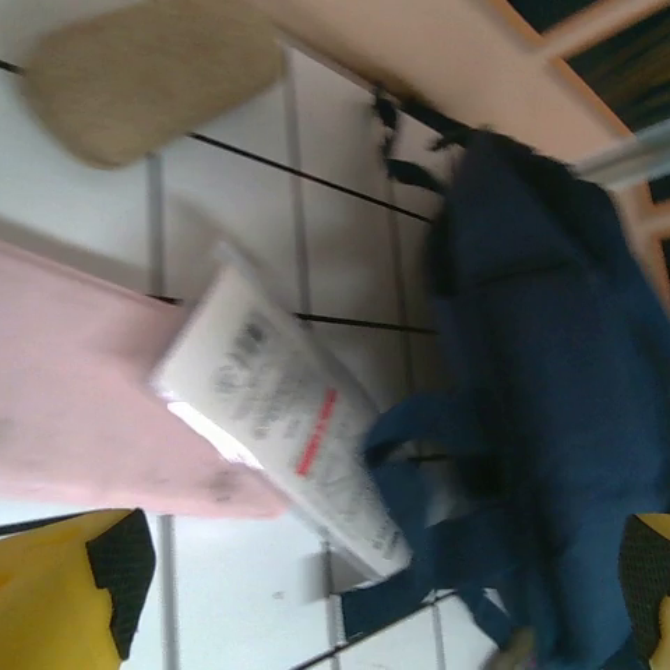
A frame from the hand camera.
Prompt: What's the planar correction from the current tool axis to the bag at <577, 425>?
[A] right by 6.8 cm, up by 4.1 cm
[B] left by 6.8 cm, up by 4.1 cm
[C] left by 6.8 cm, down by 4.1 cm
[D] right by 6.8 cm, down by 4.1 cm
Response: D

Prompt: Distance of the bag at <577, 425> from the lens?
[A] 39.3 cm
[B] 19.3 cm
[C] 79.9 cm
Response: B

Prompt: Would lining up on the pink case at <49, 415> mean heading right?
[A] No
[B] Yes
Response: A

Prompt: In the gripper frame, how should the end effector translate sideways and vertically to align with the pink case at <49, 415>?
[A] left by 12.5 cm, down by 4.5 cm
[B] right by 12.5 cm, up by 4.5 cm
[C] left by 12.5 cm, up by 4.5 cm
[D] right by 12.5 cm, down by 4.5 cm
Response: A

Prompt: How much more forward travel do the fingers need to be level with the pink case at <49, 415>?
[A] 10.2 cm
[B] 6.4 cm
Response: A

